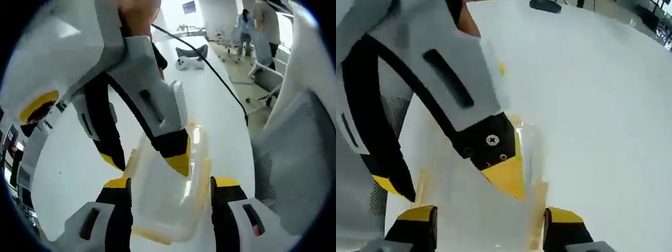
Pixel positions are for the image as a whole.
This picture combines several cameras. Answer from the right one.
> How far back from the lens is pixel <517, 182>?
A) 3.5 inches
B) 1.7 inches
A
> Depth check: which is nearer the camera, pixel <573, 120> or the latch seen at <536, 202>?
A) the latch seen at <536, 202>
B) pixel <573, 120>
A
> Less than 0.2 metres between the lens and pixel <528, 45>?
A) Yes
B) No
B
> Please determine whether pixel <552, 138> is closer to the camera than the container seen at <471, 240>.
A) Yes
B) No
B
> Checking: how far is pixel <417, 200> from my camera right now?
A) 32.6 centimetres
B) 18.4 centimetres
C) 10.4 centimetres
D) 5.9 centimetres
B
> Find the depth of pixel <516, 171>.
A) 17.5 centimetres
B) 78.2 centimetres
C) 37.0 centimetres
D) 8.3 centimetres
D
